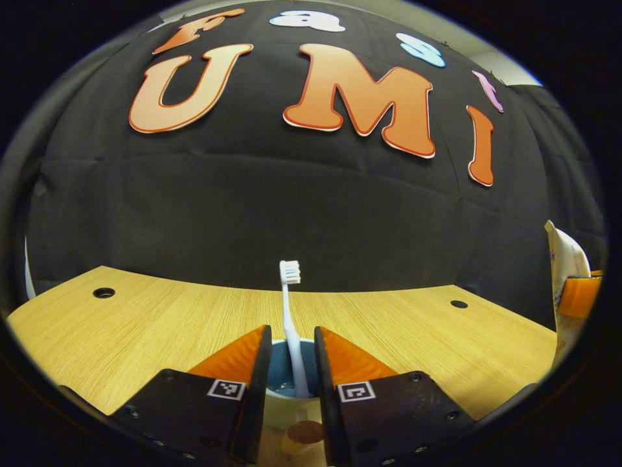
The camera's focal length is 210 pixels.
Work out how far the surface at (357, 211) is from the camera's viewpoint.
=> 45.0 cm
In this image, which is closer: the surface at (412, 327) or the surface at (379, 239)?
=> the surface at (412, 327)
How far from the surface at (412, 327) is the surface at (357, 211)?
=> 31.2 cm
